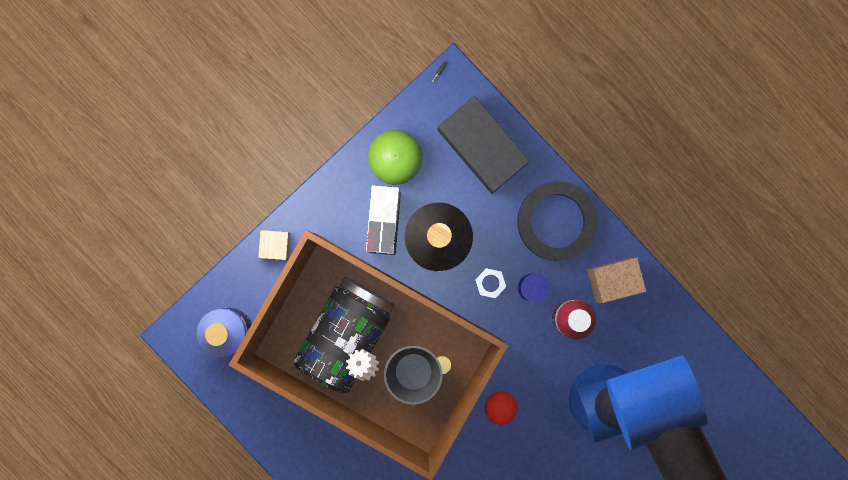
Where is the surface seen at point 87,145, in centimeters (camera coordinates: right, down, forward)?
(-60.8, -17.1, 289.0)

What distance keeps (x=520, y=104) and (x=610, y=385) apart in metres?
1.315

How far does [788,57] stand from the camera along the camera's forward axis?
113.88 inches

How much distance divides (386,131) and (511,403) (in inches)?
16.46

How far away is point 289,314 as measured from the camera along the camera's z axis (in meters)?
2.272

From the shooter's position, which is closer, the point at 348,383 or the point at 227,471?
the point at 348,383

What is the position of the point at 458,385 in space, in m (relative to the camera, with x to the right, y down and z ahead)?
(0.049, 0.206, 2.270)

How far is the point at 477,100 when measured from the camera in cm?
221.6

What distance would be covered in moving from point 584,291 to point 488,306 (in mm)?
138

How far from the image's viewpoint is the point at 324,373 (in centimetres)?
218.2

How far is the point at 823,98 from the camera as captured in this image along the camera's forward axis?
289.1 cm

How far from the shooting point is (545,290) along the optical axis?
2.201 meters

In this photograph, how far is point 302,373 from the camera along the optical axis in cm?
227.1

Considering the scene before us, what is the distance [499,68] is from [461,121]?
69.8 cm

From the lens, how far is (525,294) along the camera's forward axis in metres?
2.201

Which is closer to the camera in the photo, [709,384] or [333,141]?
[709,384]

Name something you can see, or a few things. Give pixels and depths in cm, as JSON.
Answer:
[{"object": "cube", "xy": [274, 245], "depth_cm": 223.8}, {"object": "cup", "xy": [413, 375], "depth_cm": 226.7}]
